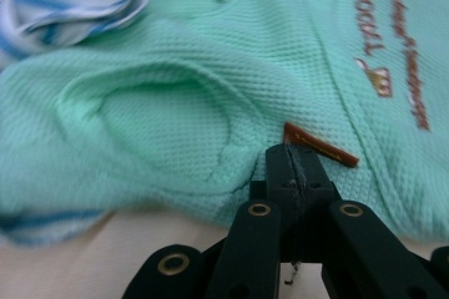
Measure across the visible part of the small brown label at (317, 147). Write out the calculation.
Real size ≈ 2.9 cm
Opposite edges: (285, 131), (354, 166)
Size in pixels = √((354 - 285)² + (166 - 131)²) = 77 px
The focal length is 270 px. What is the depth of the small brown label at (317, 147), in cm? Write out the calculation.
Depth = focal length · real size / size in pixels = 270 · 2.9 / 77 = 10.2 cm
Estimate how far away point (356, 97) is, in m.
0.110
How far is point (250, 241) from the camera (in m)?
0.059
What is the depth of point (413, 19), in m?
0.155
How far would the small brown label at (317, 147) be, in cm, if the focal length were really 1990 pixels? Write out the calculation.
Depth = focal length · real size / size in pixels = 1990 · 2.9 / 77 = 74.9 cm
